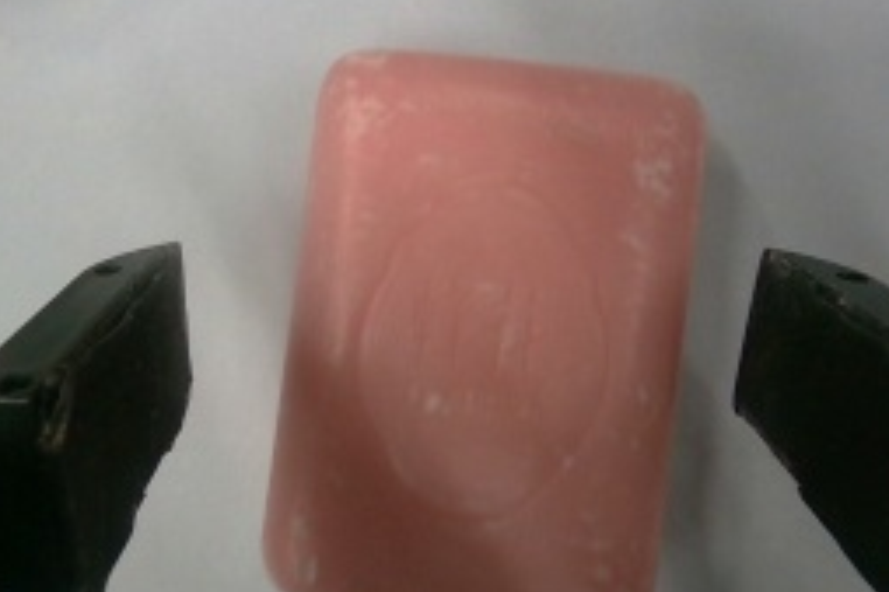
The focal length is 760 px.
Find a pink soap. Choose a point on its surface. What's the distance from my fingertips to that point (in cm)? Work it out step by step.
Where the fingertips would meet: pixel (447, 303), depth ≈ 11.2 cm
Pink soap: pixel (467, 478), depth ≈ 9.6 cm
Ahead = object depth - fingertip depth = 9.6 - 11.2 = -1.6 cm
Right of the fingertips ≈ 0.1 cm
Down from the fingertips ≈ 2.1 cm
Total distance = sqrt(ahead^2 + right^2 + down^2) = sqrt((-1.6)^2 + 0.1^2 + 2.1^2) = 2.6 cm
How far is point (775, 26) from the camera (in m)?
0.12
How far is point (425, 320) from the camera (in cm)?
9.7
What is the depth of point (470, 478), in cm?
9.6
